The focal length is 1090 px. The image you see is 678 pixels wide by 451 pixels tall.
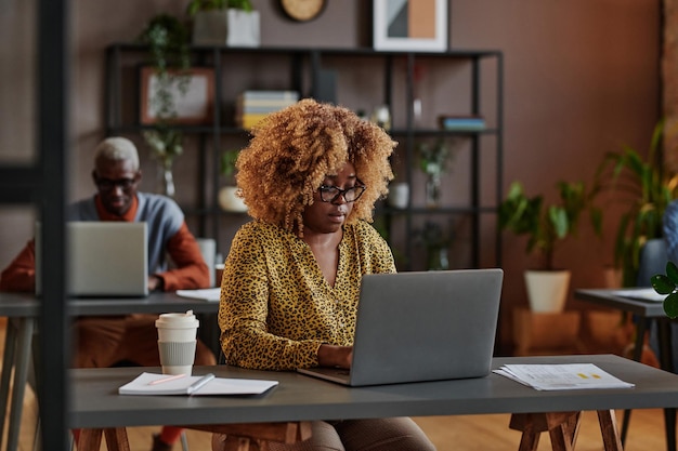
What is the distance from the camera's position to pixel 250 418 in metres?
1.98

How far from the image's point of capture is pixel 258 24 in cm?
624

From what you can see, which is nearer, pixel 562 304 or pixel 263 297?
pixel 263 297

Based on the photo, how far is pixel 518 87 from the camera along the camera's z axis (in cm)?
665

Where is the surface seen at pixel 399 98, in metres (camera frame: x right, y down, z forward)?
(0.36, -0.76, 6.55)

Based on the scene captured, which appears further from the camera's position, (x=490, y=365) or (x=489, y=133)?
(x=489, y=133)

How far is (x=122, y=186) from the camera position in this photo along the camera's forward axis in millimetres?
4180

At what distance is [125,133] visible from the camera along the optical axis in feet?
20.5

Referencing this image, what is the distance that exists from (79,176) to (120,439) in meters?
3.92

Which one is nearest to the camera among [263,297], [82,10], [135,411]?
[135,411]

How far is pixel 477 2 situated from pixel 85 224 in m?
3.64

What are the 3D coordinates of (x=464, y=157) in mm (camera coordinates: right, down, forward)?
(762, -416, 6645)

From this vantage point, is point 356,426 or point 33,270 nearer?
point 356,426

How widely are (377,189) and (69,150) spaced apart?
6.01 ft

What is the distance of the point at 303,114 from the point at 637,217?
3.62 metres

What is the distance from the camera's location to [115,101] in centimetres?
609

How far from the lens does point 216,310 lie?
11.6 ft

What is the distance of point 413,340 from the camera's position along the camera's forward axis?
2188 millimetres

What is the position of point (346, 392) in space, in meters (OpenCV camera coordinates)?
(0.01, 0.32, 2.12)

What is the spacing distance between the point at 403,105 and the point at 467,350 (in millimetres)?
4414

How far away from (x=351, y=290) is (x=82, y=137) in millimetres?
3859

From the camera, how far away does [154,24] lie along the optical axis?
6078mm

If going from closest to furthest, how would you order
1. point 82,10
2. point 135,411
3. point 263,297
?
point 135,411
point 263,297
point 82,10
